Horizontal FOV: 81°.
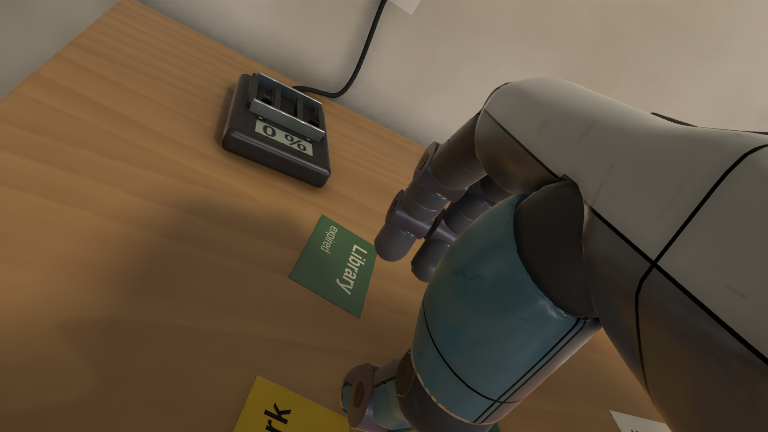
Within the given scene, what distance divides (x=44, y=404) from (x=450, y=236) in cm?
18.3

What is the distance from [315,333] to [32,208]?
158 mm

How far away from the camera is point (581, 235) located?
8.8 centimetres

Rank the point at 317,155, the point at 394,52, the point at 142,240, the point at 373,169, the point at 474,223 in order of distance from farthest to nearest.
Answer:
1. the point at 394,52
2. the point at 373,169
3. the point at 317,155
4. the point at 142,240
5. the point at 474,223

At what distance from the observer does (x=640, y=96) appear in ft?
2.161

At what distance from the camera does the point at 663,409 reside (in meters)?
0.075

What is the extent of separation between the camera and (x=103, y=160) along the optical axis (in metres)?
0.274

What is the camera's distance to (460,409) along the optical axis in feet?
0.370

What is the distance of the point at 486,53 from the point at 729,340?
57.6cm

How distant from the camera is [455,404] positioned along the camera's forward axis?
0.113 m

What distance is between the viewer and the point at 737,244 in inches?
2.53

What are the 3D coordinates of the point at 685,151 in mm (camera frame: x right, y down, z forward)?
(51, -11, 77)

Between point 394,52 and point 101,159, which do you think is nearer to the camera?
point 101,159

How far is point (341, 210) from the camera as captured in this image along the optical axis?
382 mm

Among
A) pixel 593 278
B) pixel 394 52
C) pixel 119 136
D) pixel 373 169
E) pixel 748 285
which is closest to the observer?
pixel 748 285

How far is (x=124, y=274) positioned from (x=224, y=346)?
61 mm

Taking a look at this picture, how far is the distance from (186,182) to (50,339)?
137 mm

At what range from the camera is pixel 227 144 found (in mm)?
346

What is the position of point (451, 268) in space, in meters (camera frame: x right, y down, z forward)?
(0.016, 0.012, 0.107)

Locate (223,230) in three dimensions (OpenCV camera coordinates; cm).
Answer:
(-10.2, 0.9, 28.6)

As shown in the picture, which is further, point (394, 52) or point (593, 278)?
point (394, 52)

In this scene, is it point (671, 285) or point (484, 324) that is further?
point (484, 324)

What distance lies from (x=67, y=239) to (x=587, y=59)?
62.1cm
